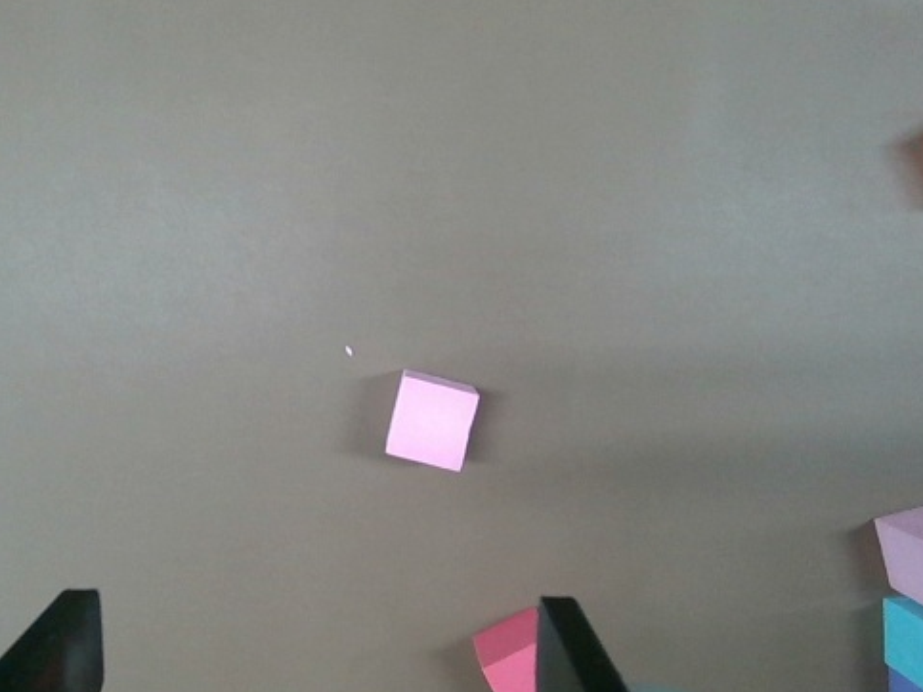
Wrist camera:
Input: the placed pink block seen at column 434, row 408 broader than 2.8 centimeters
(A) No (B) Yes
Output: B
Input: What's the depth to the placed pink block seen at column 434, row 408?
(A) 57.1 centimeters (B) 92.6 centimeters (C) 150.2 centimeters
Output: A
